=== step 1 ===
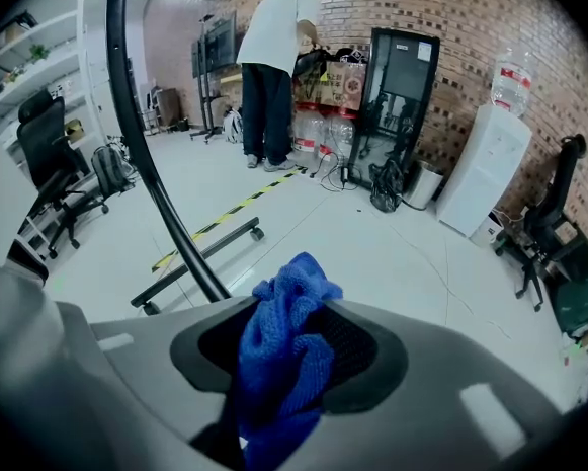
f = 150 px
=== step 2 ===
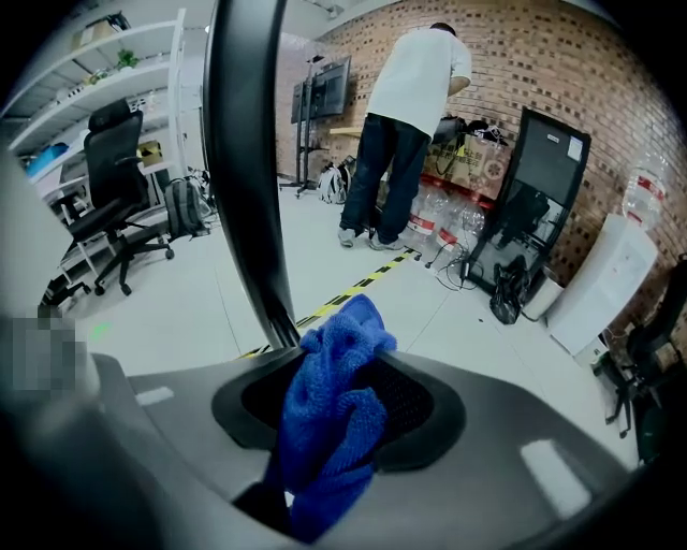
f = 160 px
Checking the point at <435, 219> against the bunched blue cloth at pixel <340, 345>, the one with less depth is the bunched blue cloth at pixel <340, 345>.
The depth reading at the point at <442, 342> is 52.6 cm.
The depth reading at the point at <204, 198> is 121.1 cm.
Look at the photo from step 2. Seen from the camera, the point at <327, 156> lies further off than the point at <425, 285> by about 108.8 cm.
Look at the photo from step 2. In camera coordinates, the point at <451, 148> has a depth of 65.9 cm.
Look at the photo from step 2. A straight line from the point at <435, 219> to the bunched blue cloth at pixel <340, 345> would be 103.1 cm long.
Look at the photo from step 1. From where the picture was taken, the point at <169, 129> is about 242.9 cm away.
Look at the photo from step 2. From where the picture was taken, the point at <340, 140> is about 162.4 cm away.
